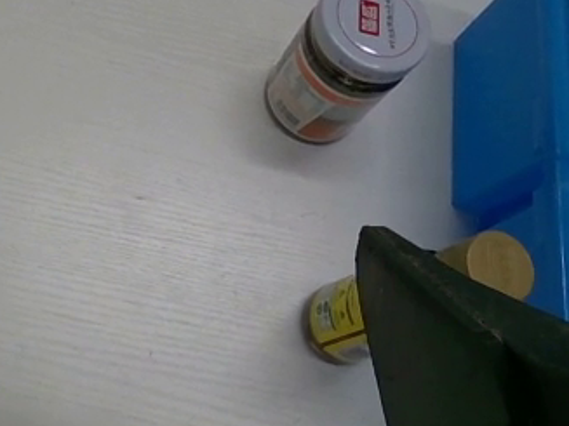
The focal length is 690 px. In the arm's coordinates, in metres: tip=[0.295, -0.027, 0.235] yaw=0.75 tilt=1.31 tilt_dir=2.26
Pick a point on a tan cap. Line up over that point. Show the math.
Tan cap: at (491, 259)
Where the gripper would land: (77, 367)
Offset right in the picture ≈ 0.135 m
Offset up in the picture ≈ 0.023 m
Picture right, in the arm's axes = (cos(yaw), sin(yaw)) = (cos(0.75), sin(0.75)) = (0.732, 0.682)
Picture up, in the arm's axes = (-sin(yaw), cos(yaw)) = (-0.682, 0.732)
Move = offset right × picture right + offset up × picture up = 0.135 × (0.732, 0.682) + 0.023 × (-0.682, 0.732) = (0.083, 0.109) m
New position = tip + move = (0.295, -0.027) + (0.083, 0.109) = (0.378, 0.082) m
Length of the move = √(0.083² + 0.109²) = 0.137 m
Lined up before the move (within 0.02 m)? 0.137 ≥ 0.02, so no
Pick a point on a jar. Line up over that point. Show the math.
Jar: at (364, 35)
Where the gripper would land: (77, 367)
Offset right in the picture ≈ 0.125 m
Offset up in the picture ≈ 0.153 m
Picture right, in the arm's axes = (cos(yaw), sin(yaw)) = (cos(0.75), sin(0.75)) = (0.732, 0.682)
Picture up, in the arm's axes = (-sin(yaw), cos(yaw)) = (-0.682, 0.732)
Move = offset right × picture right + offset up × picture up = 0.125 × (0.732, 0.682) + 0.153 × (-0.682, 0.732) = (-0.013, 0.197) m
New position = tip + move = (0.295, -0.027) + (-0.013, 0.197) = (0.282, 0.170) m
Length of the move = √((-0.013)² + 0.197²) = 0.197 m
Lined up before the move (within 0.02 m)? 0.197 ≥ 0.02, so no
